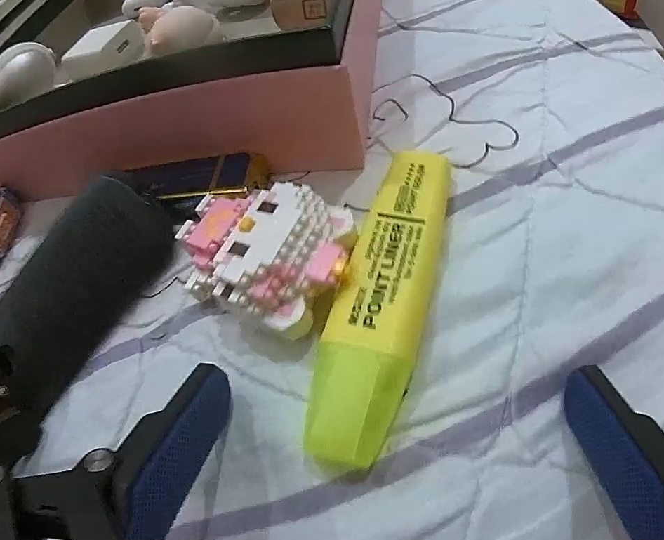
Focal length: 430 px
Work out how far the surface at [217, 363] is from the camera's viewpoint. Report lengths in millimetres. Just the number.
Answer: 131
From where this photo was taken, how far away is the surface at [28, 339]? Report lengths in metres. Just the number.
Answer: 0.133
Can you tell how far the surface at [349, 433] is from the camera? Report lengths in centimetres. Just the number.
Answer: 10.0
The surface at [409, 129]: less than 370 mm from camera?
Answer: Yes
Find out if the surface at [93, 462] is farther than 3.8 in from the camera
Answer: No
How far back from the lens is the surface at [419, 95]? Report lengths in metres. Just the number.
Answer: 0.175
